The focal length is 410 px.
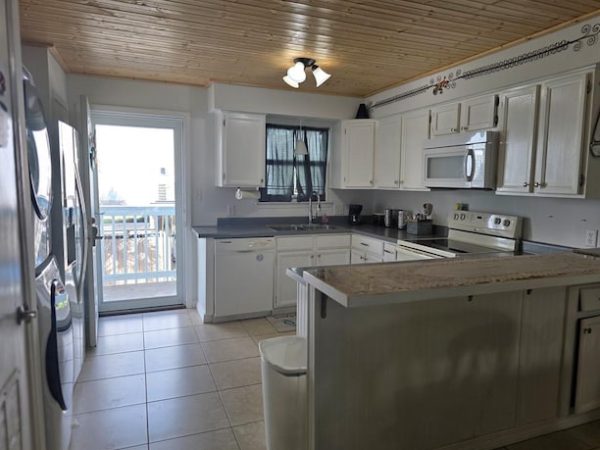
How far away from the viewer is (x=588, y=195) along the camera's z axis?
2.46m

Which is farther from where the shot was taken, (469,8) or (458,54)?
(458,54)

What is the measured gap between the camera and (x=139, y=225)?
4393mm

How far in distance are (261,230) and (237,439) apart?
2.25 metres

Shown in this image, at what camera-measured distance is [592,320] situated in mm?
2231

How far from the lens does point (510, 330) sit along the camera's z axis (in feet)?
6.94

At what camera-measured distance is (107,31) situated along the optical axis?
2696mm

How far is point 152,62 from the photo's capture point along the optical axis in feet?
11.2

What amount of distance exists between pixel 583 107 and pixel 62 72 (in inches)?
156

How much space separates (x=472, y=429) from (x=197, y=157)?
3468mm

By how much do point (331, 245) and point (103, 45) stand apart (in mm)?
2699

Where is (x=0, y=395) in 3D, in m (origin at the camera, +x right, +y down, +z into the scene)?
(-0.86, 0.49, 1.19)

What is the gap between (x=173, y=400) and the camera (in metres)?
2.63

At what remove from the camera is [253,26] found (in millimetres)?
2571

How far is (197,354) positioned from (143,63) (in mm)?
2446

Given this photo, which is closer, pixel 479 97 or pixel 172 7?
pixel 172 7

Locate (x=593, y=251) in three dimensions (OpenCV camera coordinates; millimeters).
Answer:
(1801, 162, 2493)

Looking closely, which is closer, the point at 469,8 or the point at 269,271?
the point at 469,8

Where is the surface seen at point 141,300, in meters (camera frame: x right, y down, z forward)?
(-1.68, 0.80, 4.37)

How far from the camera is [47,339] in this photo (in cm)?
176

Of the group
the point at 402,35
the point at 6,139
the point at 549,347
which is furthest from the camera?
the point at 402,35

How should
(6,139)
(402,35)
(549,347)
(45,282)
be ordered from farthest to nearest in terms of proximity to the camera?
1. (402,35)
2. (549,347)
3. (45,282)
4. (6,139)

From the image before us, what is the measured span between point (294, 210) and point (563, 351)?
10.2 ft
